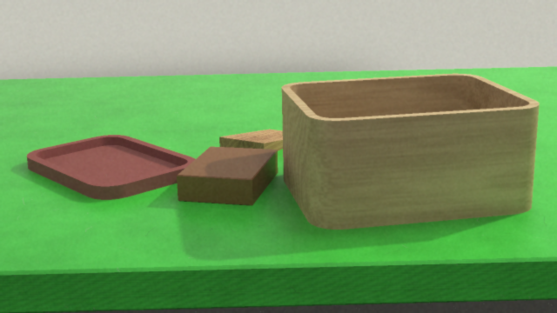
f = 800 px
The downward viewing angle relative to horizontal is 17°.
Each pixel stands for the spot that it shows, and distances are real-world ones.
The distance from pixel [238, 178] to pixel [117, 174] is 13.2 centimeters.
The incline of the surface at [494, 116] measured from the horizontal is 90°.
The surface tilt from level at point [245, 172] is 0°.
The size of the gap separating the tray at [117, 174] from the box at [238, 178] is 0.7 centimeters.
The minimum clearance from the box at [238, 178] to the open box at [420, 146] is 0.8 centimeters.
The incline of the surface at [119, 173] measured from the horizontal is 0°.
